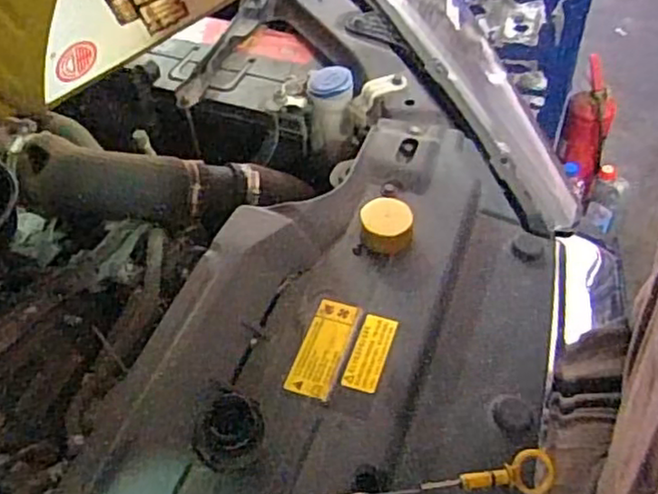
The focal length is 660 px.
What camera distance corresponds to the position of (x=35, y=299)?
0.62 m

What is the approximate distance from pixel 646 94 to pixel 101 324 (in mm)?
2356

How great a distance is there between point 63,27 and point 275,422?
1.064 feet

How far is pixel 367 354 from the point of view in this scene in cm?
52.1

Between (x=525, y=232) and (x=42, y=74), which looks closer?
(x=42, y=74)

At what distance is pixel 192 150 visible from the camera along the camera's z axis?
848 millimetres

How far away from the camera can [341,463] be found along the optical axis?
1.522ft

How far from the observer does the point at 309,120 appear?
777 millimetres

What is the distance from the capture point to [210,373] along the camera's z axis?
49.8 cm

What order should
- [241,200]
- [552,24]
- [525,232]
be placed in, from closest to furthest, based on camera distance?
1. [525,232]
2. [241,200]
3. [552,24]

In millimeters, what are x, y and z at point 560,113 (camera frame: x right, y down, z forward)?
(650, -376, 1863)

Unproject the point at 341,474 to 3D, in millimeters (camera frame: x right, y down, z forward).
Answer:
(9, 157, 458)

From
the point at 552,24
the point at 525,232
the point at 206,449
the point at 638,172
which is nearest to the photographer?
the point at 206,449

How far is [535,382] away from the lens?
0.54m

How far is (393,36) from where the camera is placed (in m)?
0.81

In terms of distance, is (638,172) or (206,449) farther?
(638,172)

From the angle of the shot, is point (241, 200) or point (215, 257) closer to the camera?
point (215, 257)

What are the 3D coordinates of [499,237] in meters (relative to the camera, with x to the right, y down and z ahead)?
(0.162, -0.009, 0.628)

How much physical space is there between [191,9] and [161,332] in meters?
0.28

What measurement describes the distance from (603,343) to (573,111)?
1.47m

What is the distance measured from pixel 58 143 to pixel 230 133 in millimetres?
215

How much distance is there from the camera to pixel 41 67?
0.50 meters

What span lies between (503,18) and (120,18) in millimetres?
1365
